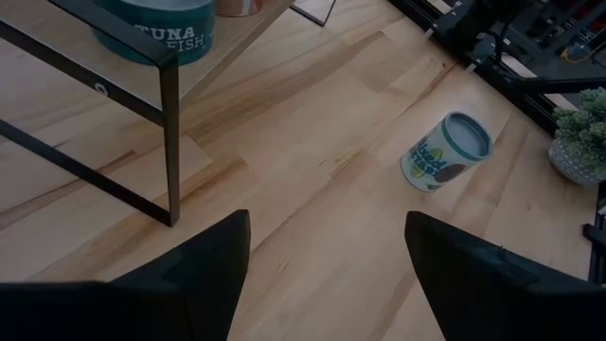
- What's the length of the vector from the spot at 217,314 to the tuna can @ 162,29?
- 0.13 m.
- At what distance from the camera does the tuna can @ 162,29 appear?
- 0.15 m.
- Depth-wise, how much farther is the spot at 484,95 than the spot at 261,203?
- 0.27 m.
